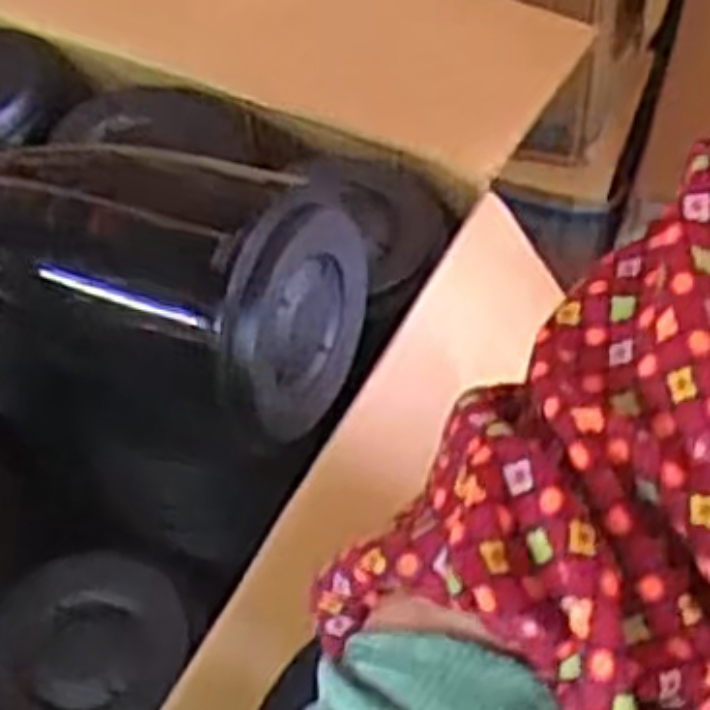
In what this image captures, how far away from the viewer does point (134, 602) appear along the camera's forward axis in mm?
691

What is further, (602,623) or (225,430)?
(225,430)

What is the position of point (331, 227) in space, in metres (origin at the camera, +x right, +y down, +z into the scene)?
(-0.010, -0.060, 0.628)

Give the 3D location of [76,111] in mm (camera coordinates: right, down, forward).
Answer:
(-169, -147, 835)

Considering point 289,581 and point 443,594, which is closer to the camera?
point 443,594

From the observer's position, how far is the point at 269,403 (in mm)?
619

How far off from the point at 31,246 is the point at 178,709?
0.786ft

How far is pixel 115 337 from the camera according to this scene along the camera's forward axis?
0.620 metres

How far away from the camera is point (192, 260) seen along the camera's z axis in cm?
61.6

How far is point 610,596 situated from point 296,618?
335 mm

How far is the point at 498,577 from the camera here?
0.273 m

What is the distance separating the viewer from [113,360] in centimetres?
62.8

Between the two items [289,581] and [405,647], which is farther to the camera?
[289,581]

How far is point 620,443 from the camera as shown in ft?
0.957

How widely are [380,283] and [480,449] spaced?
1.492 ft

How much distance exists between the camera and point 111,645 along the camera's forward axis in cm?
67.7

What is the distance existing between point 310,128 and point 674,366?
0.548m

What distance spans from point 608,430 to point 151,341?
356mm

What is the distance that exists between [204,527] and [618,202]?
667mm

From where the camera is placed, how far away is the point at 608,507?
282mm

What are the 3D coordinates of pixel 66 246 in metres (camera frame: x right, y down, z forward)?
(-0.137, -0.051, 0.648)
